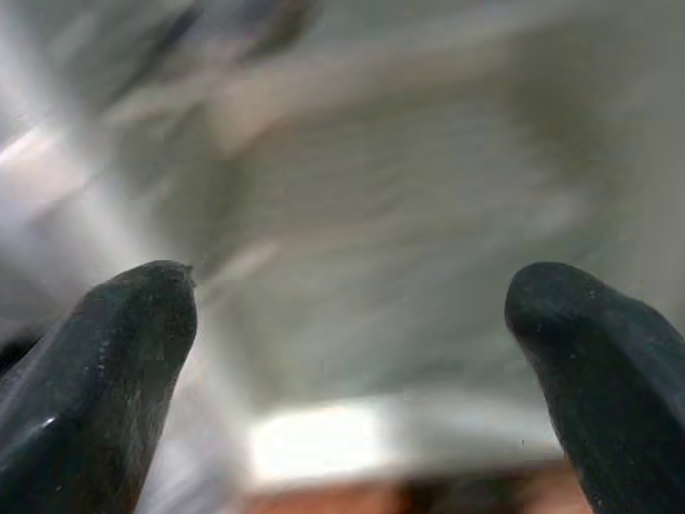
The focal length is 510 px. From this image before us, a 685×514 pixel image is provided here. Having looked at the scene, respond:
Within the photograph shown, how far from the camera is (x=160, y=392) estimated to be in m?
0.084

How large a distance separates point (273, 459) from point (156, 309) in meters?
0.550

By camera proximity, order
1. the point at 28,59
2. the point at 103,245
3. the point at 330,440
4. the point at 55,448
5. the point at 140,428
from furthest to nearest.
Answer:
the point at 330,440 > the point at 103,245 > the point at 28,59 > the point at 140,428 > the point at 55,448

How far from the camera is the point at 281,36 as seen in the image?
1.236 feet

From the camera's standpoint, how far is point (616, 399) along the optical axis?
0.235 ft

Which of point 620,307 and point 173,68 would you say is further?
point 173,68

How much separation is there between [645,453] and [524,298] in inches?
1.31

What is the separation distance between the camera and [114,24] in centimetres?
39.0

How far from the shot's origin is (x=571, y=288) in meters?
0.085

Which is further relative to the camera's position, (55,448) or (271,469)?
(271,469)

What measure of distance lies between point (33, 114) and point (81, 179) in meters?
0.048

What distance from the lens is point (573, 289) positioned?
8.5cm

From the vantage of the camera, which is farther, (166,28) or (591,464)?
(166,28)

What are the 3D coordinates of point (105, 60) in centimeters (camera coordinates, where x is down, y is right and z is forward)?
(-14.7, -17.8, 37.2)

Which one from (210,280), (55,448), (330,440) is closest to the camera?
(55,448)

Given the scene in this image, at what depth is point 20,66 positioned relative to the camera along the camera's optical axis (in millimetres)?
292

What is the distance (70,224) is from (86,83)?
0.325 feet

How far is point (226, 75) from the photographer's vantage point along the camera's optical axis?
38.1 cm

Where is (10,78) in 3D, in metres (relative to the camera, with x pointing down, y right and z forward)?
(-0.106, -0.197, 0.292)

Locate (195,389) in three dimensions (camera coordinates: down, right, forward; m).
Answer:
(0.124, -0.139, 0.470)

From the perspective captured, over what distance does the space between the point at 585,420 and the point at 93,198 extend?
0.342 m

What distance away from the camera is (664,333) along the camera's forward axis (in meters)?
0.070

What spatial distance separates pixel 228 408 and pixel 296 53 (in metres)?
0.351
